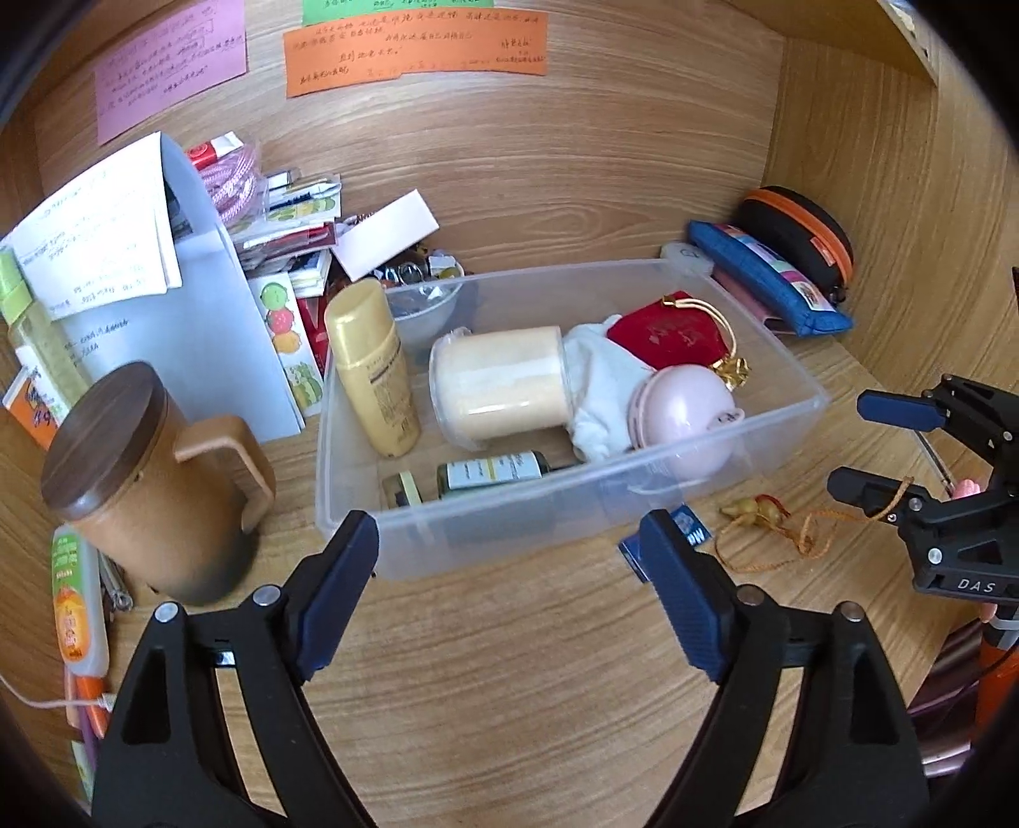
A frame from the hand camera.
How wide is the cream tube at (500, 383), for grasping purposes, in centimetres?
6.6 cm.

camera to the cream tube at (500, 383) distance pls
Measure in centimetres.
18.7 cm.

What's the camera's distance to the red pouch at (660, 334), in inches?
9.2 in.

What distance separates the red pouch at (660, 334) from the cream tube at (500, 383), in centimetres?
11.6 cm.

